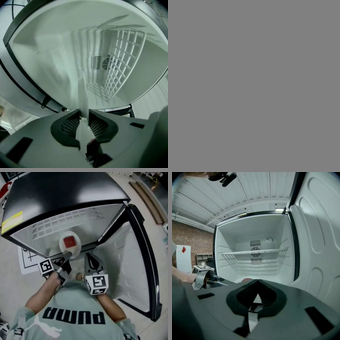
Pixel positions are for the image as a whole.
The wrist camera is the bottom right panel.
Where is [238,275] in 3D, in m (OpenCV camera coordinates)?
(-0.162, 0.176, 0.421)

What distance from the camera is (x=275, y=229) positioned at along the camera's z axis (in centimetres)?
27.7

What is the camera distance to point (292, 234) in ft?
0.500

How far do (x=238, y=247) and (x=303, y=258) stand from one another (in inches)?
17.21

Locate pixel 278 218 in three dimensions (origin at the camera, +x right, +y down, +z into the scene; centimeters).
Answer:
(10.4, -17.6, 18.8)

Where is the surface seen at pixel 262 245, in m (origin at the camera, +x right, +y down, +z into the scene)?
(0.049, -0.081, 0.394)

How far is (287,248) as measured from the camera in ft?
0.661

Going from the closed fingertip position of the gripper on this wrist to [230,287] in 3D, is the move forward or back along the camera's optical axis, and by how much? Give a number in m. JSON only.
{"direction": "back", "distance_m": 0.046}

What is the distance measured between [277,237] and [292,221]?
212 mm

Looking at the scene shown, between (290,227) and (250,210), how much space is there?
2.358 metres

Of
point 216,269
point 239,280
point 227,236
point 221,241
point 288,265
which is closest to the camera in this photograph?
point 288,265

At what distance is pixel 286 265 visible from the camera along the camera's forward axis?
0.229 metres

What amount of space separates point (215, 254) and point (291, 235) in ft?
1.221

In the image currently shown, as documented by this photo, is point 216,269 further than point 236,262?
No

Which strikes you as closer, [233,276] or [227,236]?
[227,236]

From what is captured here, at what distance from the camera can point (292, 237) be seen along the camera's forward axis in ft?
0.503

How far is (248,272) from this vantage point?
420 mm

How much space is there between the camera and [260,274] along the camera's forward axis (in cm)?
40.1

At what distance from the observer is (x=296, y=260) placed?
0.453 feet

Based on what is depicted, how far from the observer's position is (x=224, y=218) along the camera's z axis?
183.3cm

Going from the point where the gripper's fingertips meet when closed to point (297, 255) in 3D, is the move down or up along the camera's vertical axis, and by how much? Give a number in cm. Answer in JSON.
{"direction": "up", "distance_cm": 5.2}

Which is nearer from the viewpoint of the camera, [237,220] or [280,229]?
[237,220]

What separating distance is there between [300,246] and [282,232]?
6.49 inches

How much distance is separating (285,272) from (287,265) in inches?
2.15

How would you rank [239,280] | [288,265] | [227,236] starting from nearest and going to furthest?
[288,265] < [227,236] < [239,280]

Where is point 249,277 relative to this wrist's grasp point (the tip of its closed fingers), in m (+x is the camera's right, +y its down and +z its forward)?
(-0.055, 0.133, 0.308)

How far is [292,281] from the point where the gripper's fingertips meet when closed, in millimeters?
170
